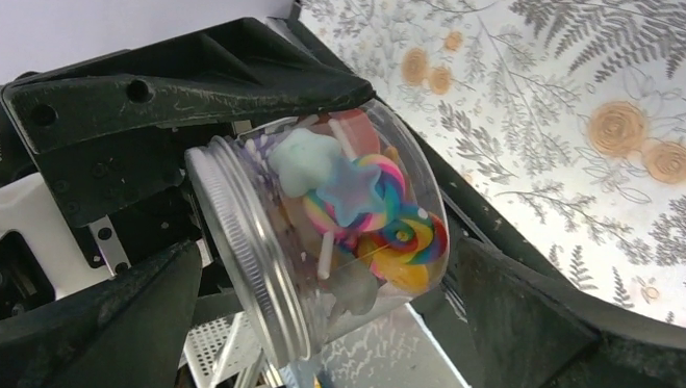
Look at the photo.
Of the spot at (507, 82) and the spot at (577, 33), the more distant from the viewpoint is the spot at (507, 82).
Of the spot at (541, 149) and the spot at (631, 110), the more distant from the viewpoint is the spot at (541, 149).
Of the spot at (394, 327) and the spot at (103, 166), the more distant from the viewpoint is the spot at (394, 327).
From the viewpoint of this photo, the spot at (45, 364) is 6.7 cm away.
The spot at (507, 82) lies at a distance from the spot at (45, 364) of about 39.6 cm.
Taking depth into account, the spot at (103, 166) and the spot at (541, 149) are 32.5 cm apart.
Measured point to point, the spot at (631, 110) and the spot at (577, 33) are 7.2 cm apart.
